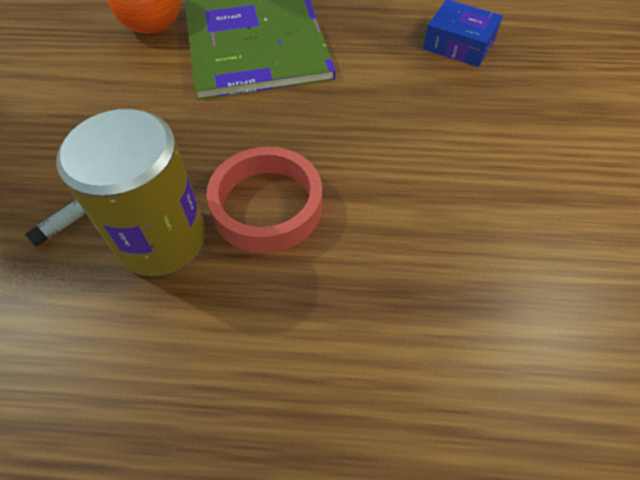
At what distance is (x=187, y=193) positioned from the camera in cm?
34.4

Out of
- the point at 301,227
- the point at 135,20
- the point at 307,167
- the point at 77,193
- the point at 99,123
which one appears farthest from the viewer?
the point at 135,20

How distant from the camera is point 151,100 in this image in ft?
1.614

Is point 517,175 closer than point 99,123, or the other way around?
point 99,123

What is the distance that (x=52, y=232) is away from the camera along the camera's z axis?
39.6 centimetres

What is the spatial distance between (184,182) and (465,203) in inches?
9.28

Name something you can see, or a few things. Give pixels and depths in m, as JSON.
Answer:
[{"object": "box", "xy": [462, 32], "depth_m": 0.501}]

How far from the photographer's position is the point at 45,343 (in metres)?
0.352

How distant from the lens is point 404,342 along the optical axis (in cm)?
35.1

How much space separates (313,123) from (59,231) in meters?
0.247

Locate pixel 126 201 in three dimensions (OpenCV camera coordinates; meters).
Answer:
(-0.120, -0.024, 0.300)

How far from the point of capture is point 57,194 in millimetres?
426

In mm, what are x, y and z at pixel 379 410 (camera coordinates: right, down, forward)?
(40, 115, 325)

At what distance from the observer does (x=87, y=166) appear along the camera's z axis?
298 mm

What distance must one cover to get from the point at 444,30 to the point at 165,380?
430 mm

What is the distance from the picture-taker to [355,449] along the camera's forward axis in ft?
1.024

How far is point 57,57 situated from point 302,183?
0.327m
